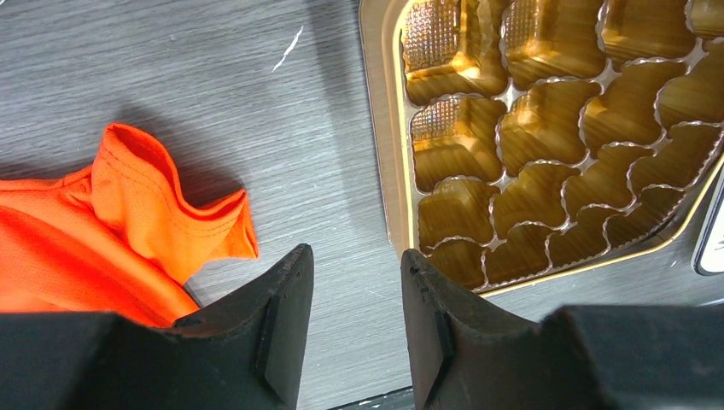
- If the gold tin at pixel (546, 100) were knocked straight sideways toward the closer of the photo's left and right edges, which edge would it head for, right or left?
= right
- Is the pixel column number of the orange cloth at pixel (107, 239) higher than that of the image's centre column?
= no
